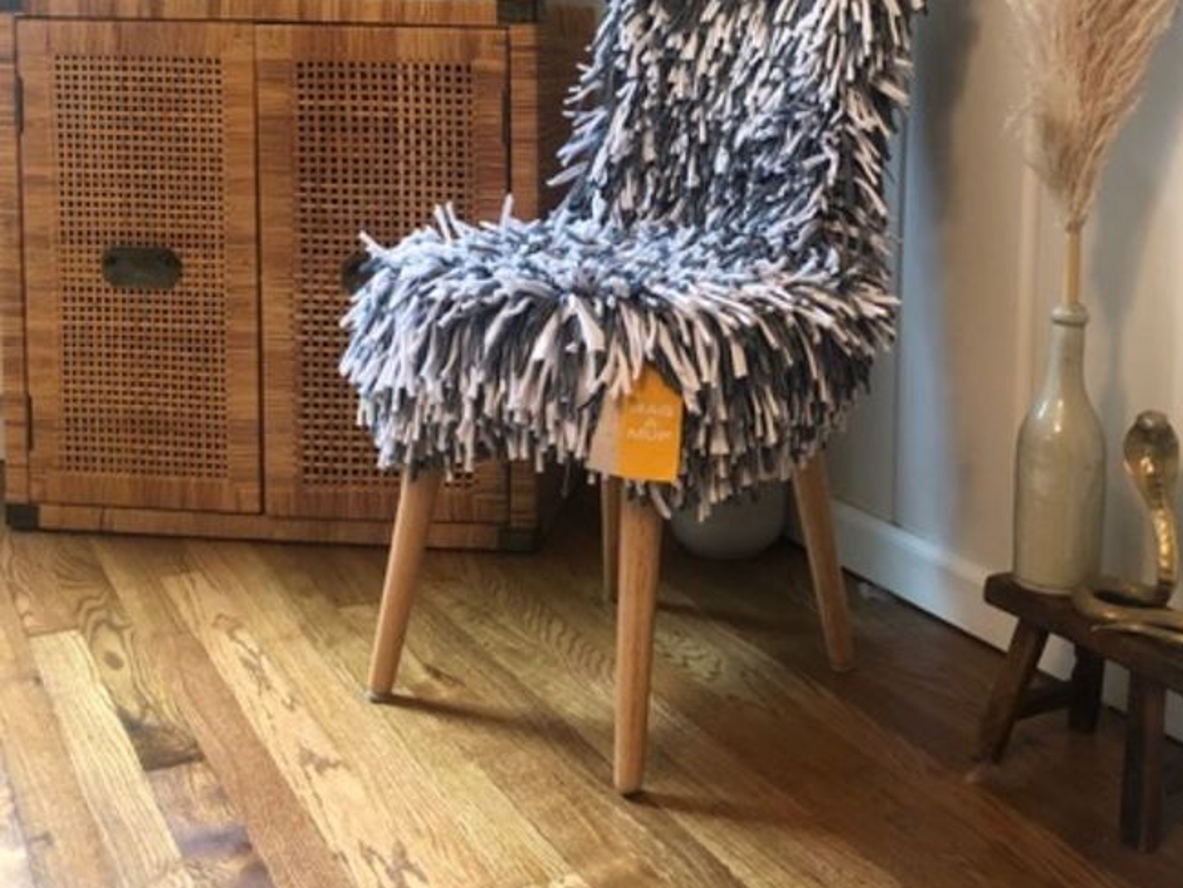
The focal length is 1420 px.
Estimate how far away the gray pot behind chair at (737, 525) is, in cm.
173.5
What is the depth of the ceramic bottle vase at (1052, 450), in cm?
122.7
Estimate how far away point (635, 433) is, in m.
1.126
